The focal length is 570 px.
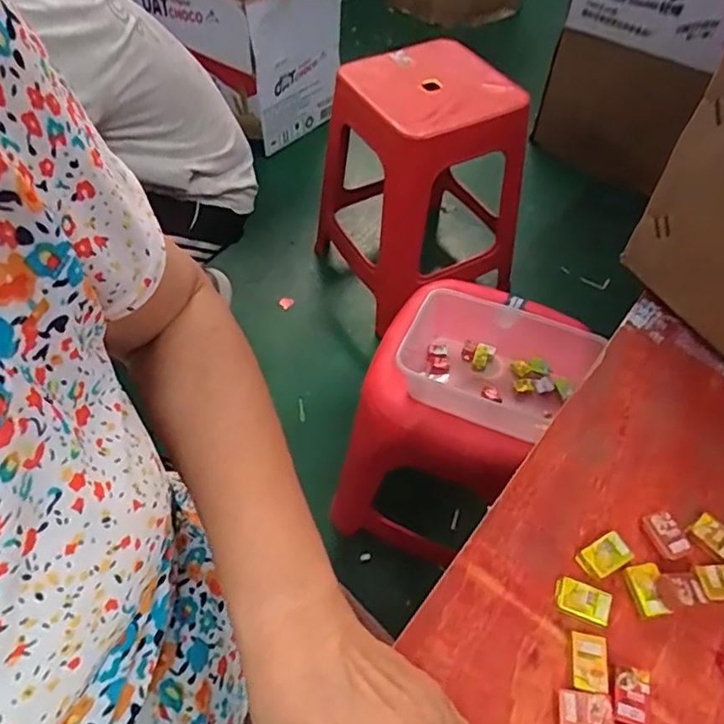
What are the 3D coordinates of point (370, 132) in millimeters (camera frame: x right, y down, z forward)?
(14, -401, 1004)

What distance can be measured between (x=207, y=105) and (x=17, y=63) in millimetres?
793

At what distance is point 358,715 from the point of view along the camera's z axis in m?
0.218

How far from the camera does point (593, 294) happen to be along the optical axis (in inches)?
52.80

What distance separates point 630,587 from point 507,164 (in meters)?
0.887

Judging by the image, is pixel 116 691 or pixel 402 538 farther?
pixel 402 538

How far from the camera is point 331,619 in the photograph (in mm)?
248

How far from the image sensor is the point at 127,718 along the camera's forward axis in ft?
0.856

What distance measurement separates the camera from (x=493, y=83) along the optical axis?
952 mm

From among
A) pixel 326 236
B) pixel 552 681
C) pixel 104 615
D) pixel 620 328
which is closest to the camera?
pixel 104 615

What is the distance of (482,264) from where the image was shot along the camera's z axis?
4.118ft

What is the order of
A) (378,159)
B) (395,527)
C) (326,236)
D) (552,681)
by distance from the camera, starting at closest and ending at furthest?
(552,681) < (395,527) < (378,159) < (326,236)

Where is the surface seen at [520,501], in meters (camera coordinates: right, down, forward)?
(0.093, 0.082, 0.336)

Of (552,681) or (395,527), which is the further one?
(395,527)

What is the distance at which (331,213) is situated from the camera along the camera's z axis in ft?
3.953

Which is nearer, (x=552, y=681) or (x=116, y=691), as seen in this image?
(x=116, y=691)

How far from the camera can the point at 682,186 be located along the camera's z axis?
1.206ft

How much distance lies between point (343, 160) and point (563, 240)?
531mm

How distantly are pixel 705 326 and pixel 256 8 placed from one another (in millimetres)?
1217

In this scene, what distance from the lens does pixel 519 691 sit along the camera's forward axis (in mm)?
278

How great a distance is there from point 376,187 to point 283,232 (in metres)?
0.347

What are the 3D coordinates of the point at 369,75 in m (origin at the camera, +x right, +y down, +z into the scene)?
(0.012, -0.482, 0.967)

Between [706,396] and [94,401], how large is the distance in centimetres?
36.8
